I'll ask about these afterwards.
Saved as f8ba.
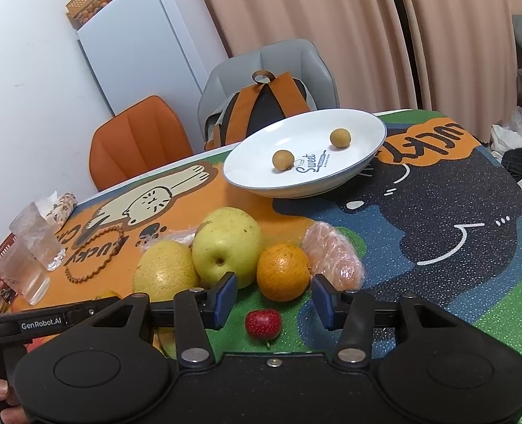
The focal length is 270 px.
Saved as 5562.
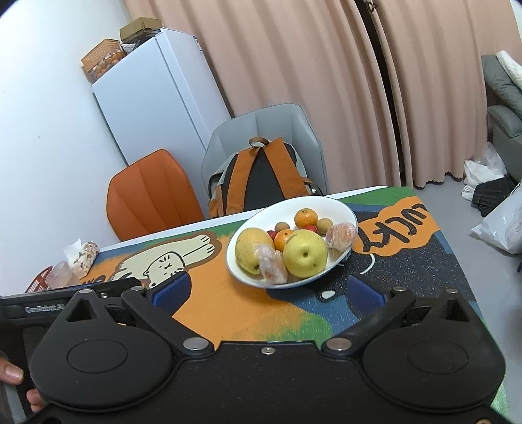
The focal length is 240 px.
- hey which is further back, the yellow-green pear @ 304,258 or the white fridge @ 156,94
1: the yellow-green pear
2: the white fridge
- 2
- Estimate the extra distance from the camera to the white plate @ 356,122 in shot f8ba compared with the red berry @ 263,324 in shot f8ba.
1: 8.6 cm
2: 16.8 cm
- 2
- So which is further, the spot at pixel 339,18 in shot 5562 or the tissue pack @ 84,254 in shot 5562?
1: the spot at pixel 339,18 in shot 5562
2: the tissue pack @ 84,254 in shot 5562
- 1
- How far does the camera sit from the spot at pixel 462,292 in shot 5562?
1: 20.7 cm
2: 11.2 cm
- 1
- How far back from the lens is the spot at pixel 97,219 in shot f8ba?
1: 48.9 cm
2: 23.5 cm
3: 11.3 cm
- 1
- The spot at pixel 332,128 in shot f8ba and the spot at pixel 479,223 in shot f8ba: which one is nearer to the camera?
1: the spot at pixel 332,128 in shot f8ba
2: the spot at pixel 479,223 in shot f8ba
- 2
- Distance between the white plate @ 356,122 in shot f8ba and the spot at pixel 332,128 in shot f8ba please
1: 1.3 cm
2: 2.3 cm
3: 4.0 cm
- 3
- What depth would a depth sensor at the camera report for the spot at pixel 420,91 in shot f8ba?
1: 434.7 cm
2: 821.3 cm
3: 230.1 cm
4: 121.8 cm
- 4
